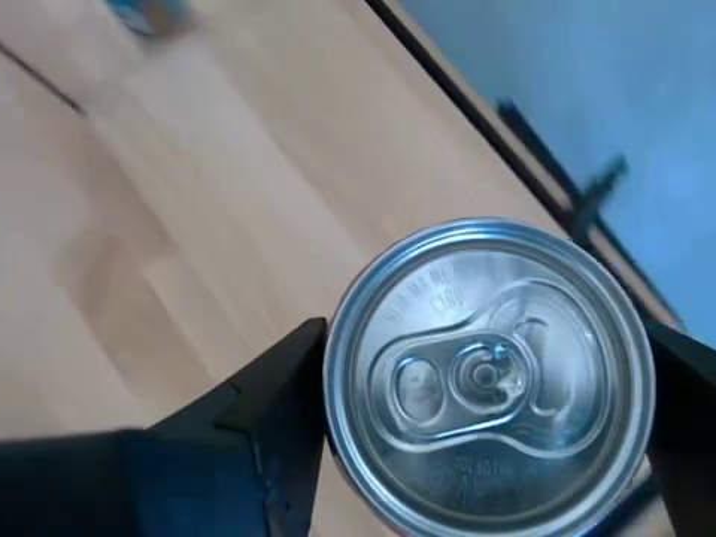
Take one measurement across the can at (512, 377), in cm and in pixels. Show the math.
Physical span ≈ 5.1 cm
Edges: (324, 377), (652, 377)
Span in pixels = 652 - 324 = 328 px
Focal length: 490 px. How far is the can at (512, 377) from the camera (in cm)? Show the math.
Distance = focal length · physical span / span in pixels = 490 · 5.1 / 328 = 7.6 cm
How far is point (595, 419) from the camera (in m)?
0.07
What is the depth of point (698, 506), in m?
0.08
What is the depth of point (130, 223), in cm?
34.0
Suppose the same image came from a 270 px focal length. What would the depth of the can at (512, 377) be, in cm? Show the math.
Distance = focal length · physical span / span in pixels = 270 · 5.1 / 328 = 4.2 cm
